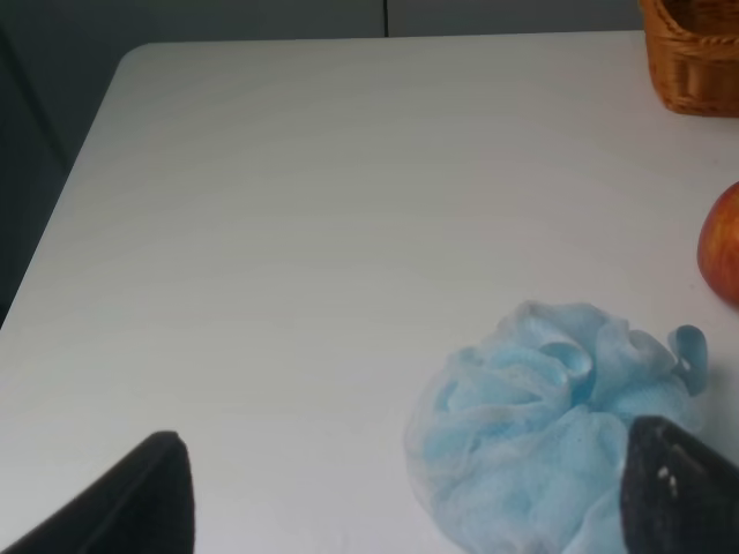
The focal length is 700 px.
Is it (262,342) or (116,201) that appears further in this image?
(116,201)

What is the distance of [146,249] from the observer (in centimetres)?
49.5

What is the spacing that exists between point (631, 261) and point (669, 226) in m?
0.045

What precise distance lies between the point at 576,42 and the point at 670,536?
614 mm

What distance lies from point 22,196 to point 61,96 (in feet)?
0.602

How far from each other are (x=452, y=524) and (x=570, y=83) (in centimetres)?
41.7

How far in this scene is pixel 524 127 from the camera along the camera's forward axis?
571 mm

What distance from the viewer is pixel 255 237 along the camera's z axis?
19.65 inches

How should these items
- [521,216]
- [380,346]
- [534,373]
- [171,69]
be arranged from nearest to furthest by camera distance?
[534,373] → [380,346] → [521,216] → [171,69]

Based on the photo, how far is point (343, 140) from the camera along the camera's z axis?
57.0 centimetres

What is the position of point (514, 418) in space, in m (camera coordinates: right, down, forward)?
(0.065, 0.065, 0.313)

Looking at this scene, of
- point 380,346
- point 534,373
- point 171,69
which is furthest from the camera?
point 171,69

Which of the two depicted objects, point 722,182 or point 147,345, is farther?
point 722,182

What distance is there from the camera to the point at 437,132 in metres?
0.571

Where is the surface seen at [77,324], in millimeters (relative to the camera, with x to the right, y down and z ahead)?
(-186, 33, 453)

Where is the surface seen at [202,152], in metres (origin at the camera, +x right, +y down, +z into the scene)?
(-0.133, -0.097, 0.566)

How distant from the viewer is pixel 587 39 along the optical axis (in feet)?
2.128

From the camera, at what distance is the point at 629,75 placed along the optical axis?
23.94 inches

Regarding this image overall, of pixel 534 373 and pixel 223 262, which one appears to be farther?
pixel 223 262

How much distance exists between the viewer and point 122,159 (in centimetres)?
56.6

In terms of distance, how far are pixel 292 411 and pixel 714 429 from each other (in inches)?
9.25

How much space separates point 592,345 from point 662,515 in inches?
8.79

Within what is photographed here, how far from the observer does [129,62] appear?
2.185 feet
